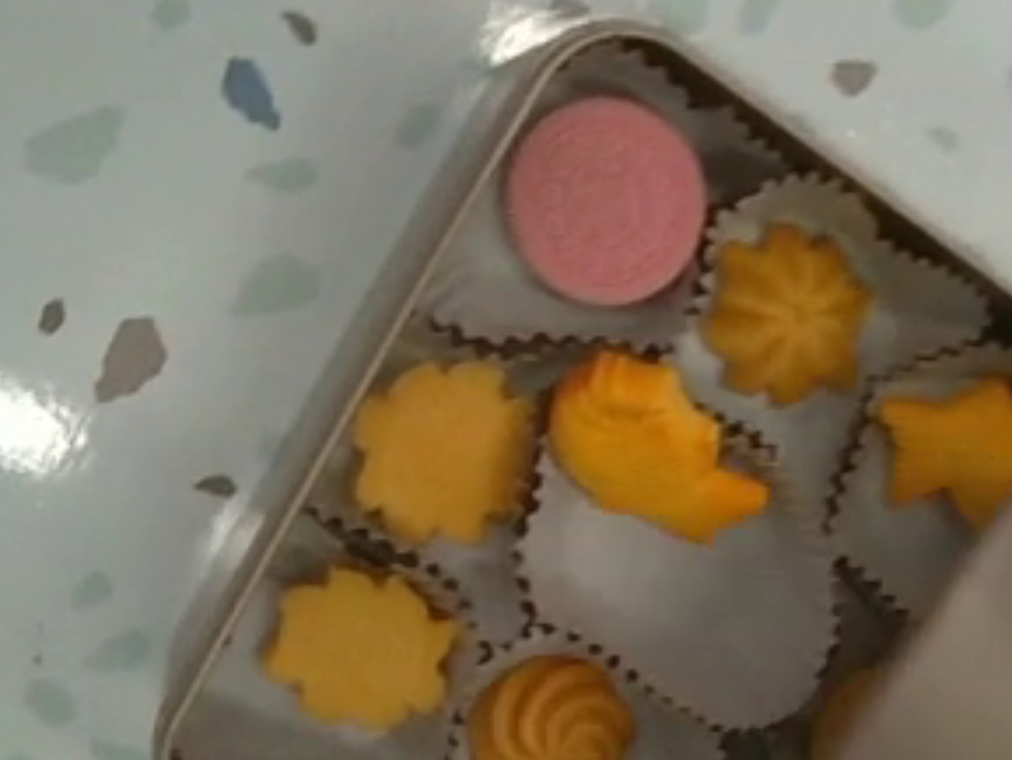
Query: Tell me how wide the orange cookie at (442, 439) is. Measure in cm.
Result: 3.7 centimetres
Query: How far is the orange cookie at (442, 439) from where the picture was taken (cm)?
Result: 30.3 centimetres
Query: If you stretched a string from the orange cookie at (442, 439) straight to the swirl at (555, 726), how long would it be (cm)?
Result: 7.8 centimetres
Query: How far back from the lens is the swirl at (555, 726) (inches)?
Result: 13.3 inches
